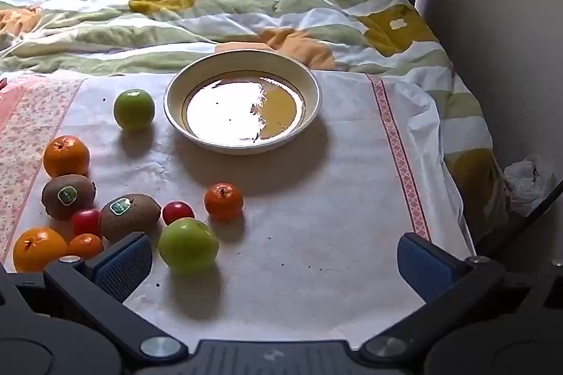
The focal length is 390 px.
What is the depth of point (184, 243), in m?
0.33
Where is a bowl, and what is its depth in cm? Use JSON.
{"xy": [236, 101], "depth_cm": 51.9}
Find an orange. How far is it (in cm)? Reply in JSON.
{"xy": [36, 247], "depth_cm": 30.9}
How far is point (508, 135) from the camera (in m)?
0.92
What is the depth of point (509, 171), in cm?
80.1
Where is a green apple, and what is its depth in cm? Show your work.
Location: (187, 245)
Edge pixels: (172, 222), (204, 269)
Size in the image = √((204 − 172)² + (269 − 222)²) = 57 px
Actual size ≈ 5.2 cm
Depth = focal length × actual size ÷ size in the image = 390 × 5.2 ÷ 57 = 35.6 cm
